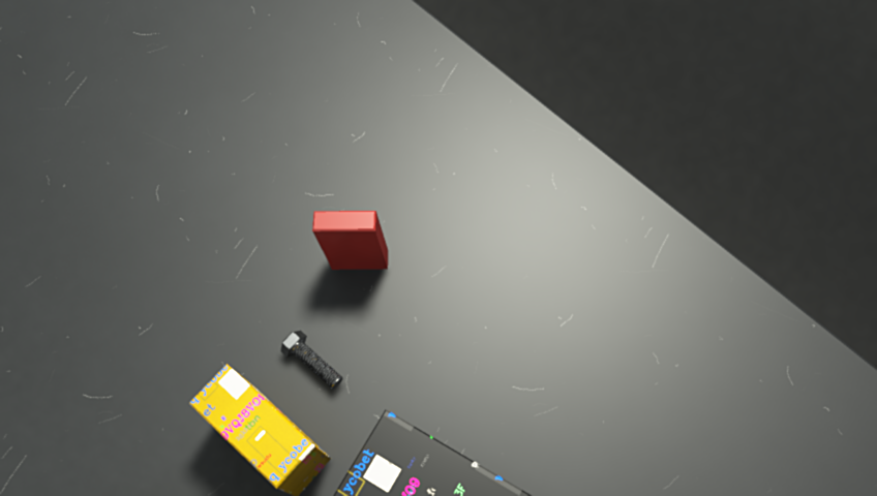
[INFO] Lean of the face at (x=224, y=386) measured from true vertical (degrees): 90 degrees
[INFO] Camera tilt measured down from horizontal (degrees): 69 degrees
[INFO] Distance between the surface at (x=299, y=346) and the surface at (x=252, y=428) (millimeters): 59 mm
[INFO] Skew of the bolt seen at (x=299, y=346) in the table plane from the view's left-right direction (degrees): 41 degrees
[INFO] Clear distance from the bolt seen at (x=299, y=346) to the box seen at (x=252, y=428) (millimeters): 21 mm
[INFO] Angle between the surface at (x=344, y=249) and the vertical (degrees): 0 degrees
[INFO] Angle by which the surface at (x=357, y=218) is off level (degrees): 0 degrees
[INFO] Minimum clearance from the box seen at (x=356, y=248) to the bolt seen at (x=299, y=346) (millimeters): 37 mm
